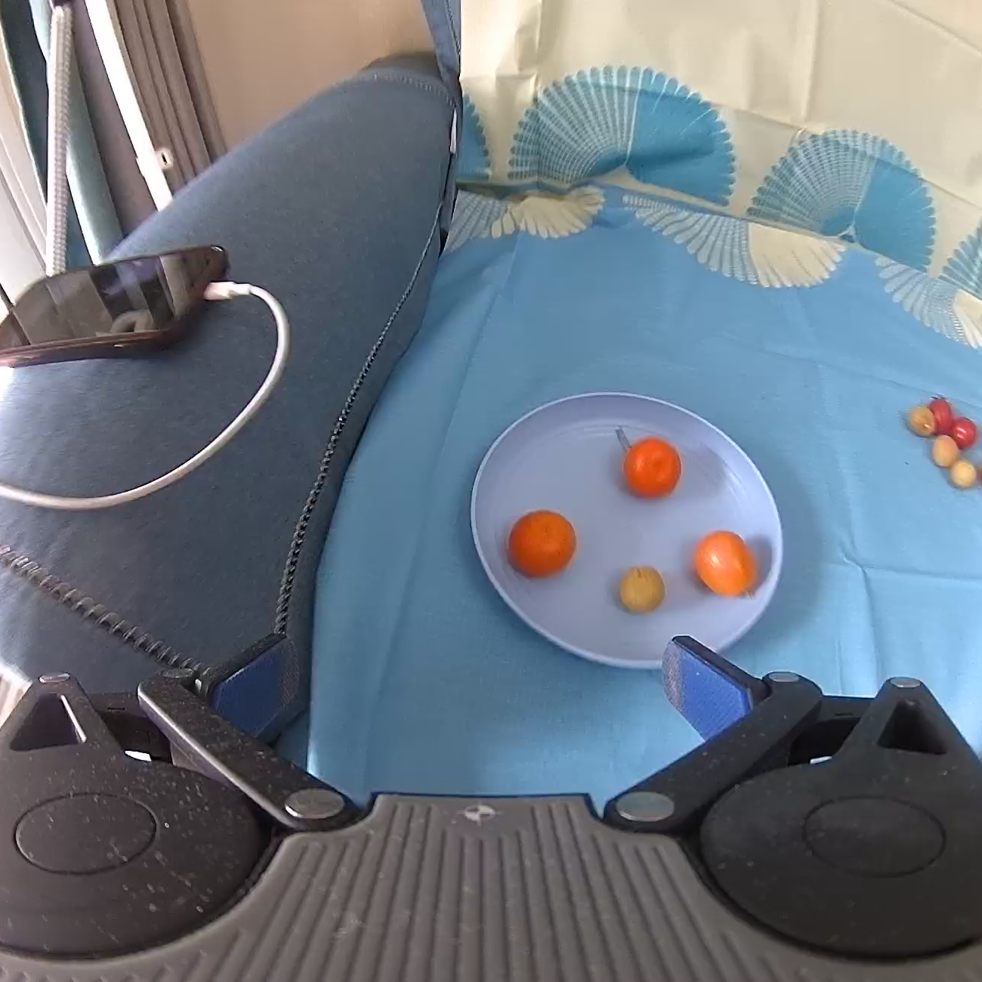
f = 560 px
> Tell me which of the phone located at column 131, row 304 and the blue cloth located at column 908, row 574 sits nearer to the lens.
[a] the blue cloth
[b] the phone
[b] the phone
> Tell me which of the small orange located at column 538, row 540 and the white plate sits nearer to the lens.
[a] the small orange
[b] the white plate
[a] the small orange
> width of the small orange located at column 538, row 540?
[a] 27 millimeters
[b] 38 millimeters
[b] 38 millimeters
